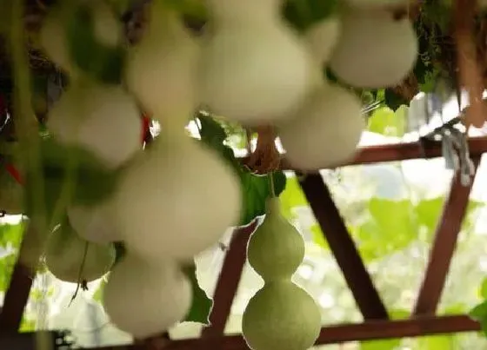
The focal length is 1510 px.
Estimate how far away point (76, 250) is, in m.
2.011
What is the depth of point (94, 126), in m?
1.538
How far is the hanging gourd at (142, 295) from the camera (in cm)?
158.7
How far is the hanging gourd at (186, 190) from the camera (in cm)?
144.8
